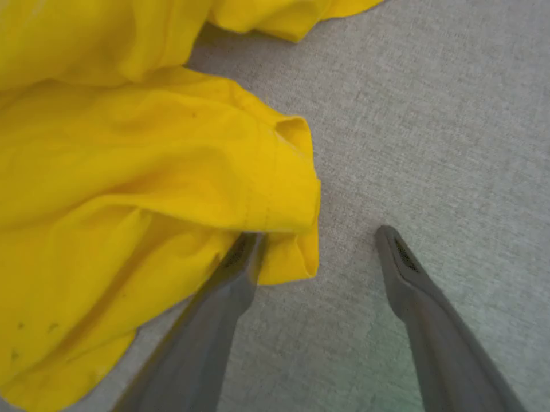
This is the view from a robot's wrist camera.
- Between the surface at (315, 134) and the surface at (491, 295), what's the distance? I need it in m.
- The distance from the surface at (315, 134) to the surface at (491, 295) is 0.088m.
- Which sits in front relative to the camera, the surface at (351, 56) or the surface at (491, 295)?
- Of the surface at (351, 56) and the surface at (491, 295), the lower depth value goes to the surface at (491, 295).
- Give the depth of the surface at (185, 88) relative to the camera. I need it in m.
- The range from the camera to the surface at (185, 88) is 0.102m.
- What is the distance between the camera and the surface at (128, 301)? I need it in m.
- The surface at (128, 301) sits 0.094m from the camera.
